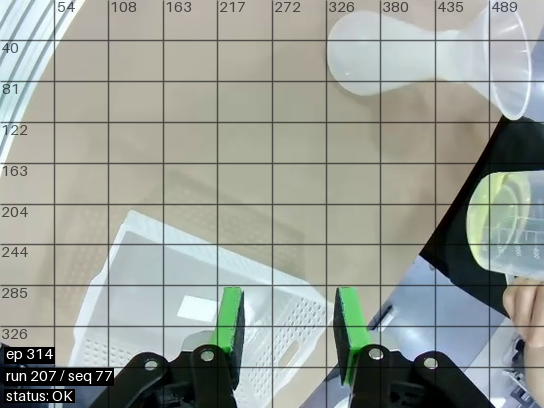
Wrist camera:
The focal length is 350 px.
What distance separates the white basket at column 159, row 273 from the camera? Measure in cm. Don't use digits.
forty-one centimetres
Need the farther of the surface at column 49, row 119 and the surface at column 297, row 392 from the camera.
the surface at column 297, row 392
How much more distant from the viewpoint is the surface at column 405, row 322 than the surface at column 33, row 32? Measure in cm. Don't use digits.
one hundred sixty-six centimetres
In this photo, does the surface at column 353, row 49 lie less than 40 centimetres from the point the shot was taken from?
yes
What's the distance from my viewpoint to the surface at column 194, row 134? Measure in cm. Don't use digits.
thirty-seven centimetres
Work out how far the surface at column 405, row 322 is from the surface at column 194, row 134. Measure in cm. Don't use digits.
two hundred six centimetres
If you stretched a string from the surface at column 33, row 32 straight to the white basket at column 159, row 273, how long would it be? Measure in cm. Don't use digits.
thirty-eight centimetres
